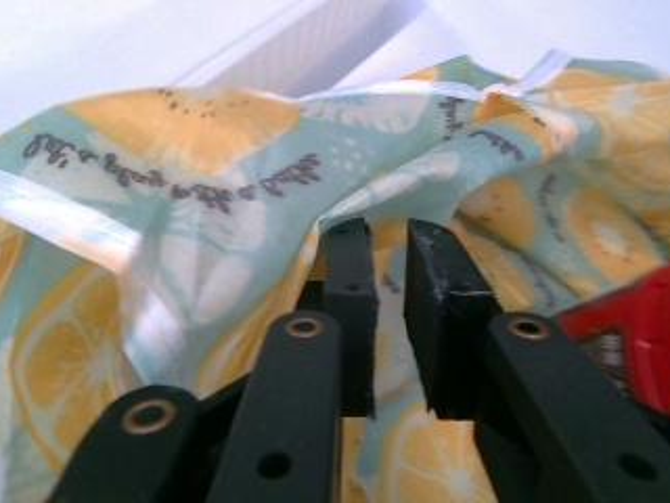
Q1. Is the spot at (222,38) at less than 7 centimeters from the camera? (yes/no)
A1. no

Q2. Checking: how far is the spot at (503,208) from my camera right now? Measure in centimetres.
A2. approximately 14.7 centimeters

Q3. Identify whichever of the spot at (160,407) and the spot at (7,93) lies farther from the camera.
A3. the spot at (7,93)

